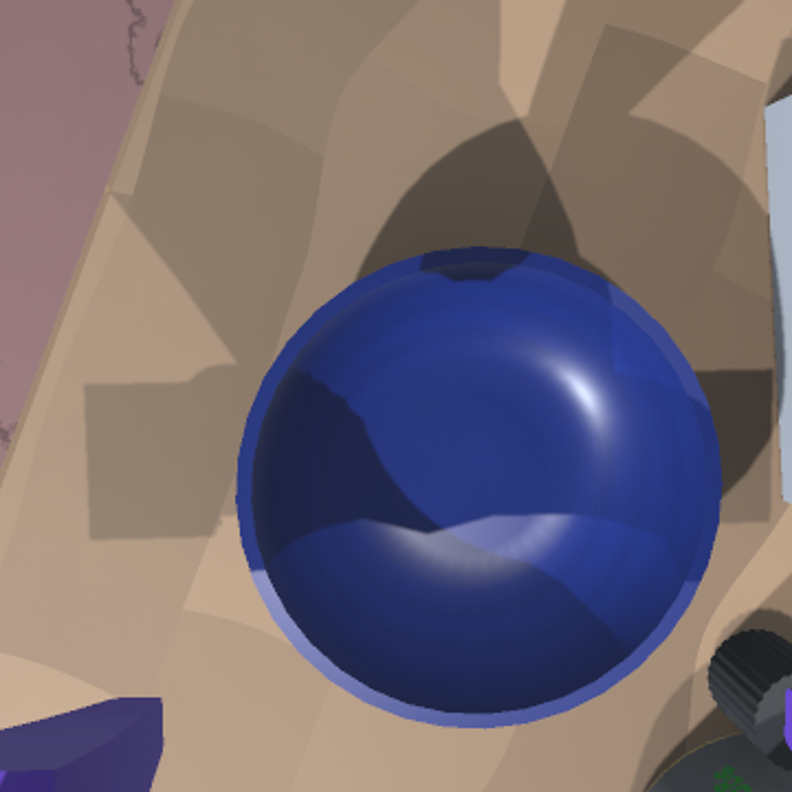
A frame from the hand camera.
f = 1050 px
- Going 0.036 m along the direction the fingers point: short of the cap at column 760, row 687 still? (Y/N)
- Y
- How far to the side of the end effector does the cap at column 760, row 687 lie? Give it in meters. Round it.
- 0.06 m to the right, roughly.
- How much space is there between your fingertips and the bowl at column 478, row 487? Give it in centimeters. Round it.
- 8 cm, roughly.
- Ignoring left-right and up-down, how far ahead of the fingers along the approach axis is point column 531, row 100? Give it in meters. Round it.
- Close to 0.08 m.
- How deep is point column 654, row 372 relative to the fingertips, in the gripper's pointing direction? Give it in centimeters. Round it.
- 6 cm from the fingertips.
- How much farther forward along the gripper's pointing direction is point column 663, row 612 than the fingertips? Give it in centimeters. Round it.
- Approx. 6 cm.
